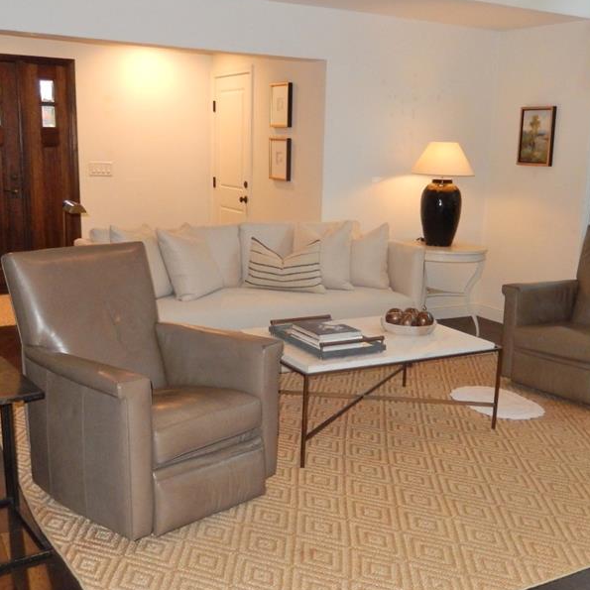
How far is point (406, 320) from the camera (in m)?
3.779
